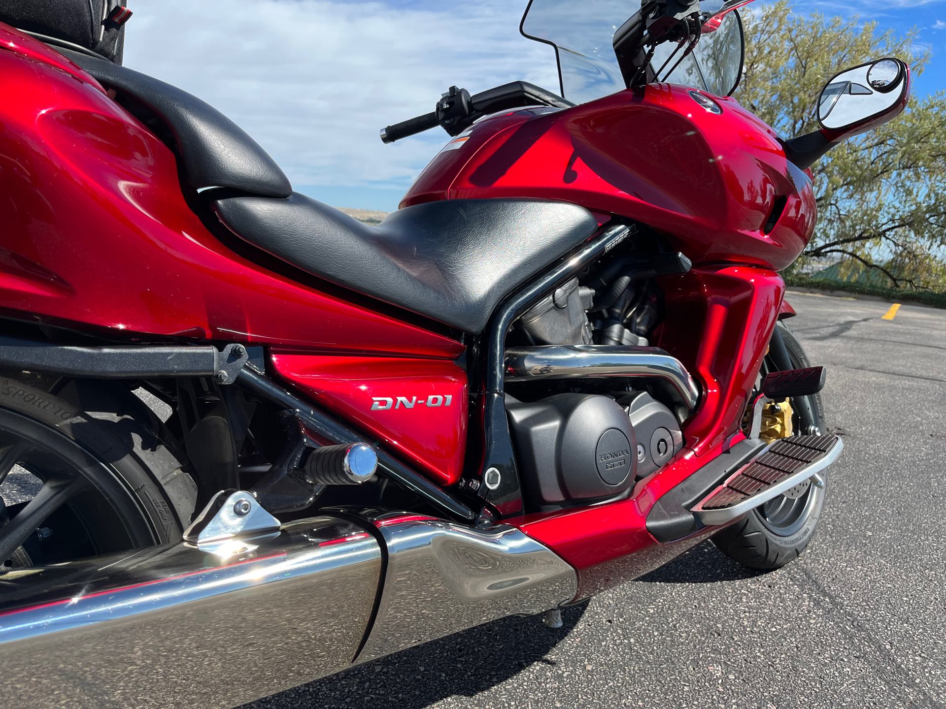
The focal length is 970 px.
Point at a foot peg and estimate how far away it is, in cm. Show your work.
Pixel: (768, 476)
Opposite edges: (696, 516), (840, 438)
Size in pixels = √((840 - 696)² + (516 - 438)²) = 164 px
Real size ≈ 23.7 cm
Depth = focal length × real size / size in pixels = 970 × 23.7 / 164 = 140.2 cm
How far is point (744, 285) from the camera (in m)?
1.44
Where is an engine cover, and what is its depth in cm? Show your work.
Pixel: (572, 447)
Opposite edges: (512, 433), (636, 461)
Size in pixels = √((636 - 512)² + (461 - 433)²) = 127 px
Real size ≈ 15.9 cm
Depth = focal length × real size / size in pixels = 970 × 15.9 / 127 = 121.4 cm
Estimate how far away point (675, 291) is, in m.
1.51
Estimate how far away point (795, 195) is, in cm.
148.1
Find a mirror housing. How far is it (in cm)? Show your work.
Pixel: (853, 107)
Opposite edges: (789, 159), (906, 64)
Size in pixels = √((906 - 789)² + (159 - 64)²) = 151 px
Real size ≈ 22.1 cm
Depth = focal length × real size / size in pixels = 970 × 22.1 / 151 = 142.0 cm
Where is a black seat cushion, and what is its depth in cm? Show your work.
Pixel: (417, 248)
Opposite edges: (221, 219), (588, 236)
Size in pixels = √((588 - 221)² + (236 - 219)²) = 367 px
Real size ≈ 44.3 cm
Depth = focal length × real size / size in pixels = 970 × 44.3 / 367 = 117.1 cm
